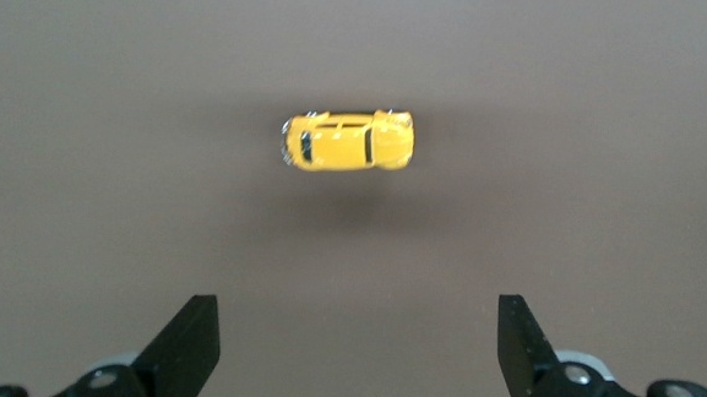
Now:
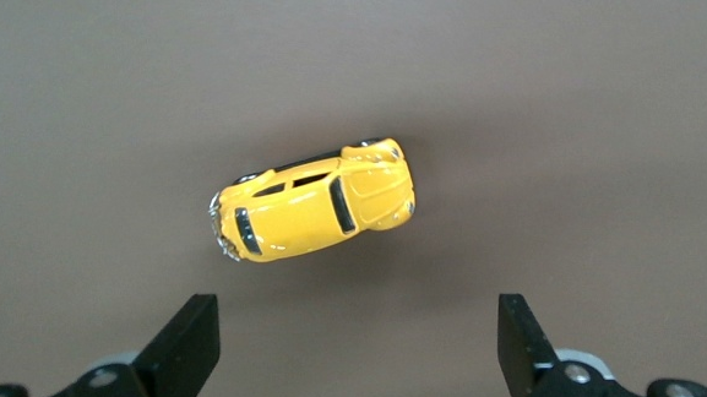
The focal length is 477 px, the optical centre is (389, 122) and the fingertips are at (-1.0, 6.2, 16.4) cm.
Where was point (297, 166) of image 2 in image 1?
[345, 114]
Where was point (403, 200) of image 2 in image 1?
[405, 153]
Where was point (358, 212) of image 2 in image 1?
[376, 153]
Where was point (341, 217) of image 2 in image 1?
[367, 153]
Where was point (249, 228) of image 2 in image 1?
[308, 145]
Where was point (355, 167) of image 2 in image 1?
[382, 125]
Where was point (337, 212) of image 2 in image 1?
[365, 150]
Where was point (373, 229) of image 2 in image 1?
[380, 167]
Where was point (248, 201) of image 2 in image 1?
[311, 129]
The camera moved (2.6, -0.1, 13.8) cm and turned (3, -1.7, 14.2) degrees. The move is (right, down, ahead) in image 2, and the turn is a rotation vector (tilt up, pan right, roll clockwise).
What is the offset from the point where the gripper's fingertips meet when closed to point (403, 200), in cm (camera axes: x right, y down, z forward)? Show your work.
Same point in image 1: (405, 153)
Lens distortion: small
Without the rotation = (405, 153) rotated by (-3, 1.7, -14.2) degrees = (429, 171)
Parallax in y = 171 − 200 = -29 px
Pixels from centre = 171 − 122 = 49 px
Depth = (focal length × move down − pixels from centre × move ahead) / parallax = (477 × (-0.1) − 49 × 13.8) / (-29) = (-47.7 − 676.2) / (-29) = -723.9 / (-29) = 25.0 cm
Right of the camera = (x − centre x) × depth / focal length = (403 − 389) × 25.0 / 477 = 0.7 cm
Down from the camera = (y − centre y) × depth / focal length = (200 − 122) × 25.0 / 477 = 4.1 cm
From the fingertips = (right, down, depth) − fingertips = (0.7, 4.1, 25.0) − (-1.0, 6.2, 16.4) = (1.7, -2.1, 8.6) cm
Between the fingers? no
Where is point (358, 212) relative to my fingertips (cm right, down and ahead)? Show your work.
Same point in image 1: (376, 153)
Lens distortion: small
Without the rotation = (376, 153) rotated by (-3, 1.7, -14.2) degrees = (401, 178)
Parallax in x = 401 − 358 = 43 px
Pixels from centre = 401 − 389 = 12 px
Depth = (focal length × move right − pixels from centre × move ahead) / parallax = (477 × 2.6 − 12 × 13.8) / 43 = (1240.2 − 165.6) / 43 = 1074.6 / 43 = 25.0 cm
Right of the camera = (x − centre x) × depth / focal length = (358 − 389) × 25.0 / 477 = -1.6 cm
Down from the camera = (y − centre y) × depth / focal length = (212 − 122) × 25.0 / 477 = 4.7 cm
From the fingertips = (right, down, depth) − fingertips = (-1.6, 4.7, 25.0) − (-1.0, 6.2, 16.4) = (-0.6, -1.5, 8.6) cm
Between the fingers? no
